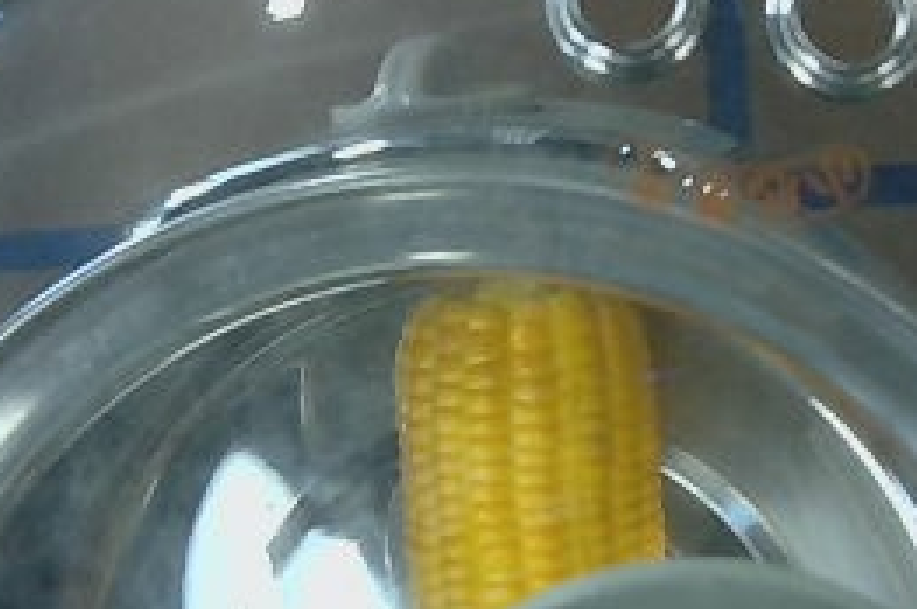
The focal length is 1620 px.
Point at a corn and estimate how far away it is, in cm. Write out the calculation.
Pixel: (533, 432)
Edge pixels: (400, 477), (658, 463)
Span in the image = sqrt((658 - 400)**2 + (477 - 463)**2) = 258 px
Actual span ~ 4.8 cm
Distance = focal length * actual span / span in the image = 1620 * 4.8 / 258 = 30.1 cm
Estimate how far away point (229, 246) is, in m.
0.219
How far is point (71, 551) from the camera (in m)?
0.228
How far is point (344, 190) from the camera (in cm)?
22.3
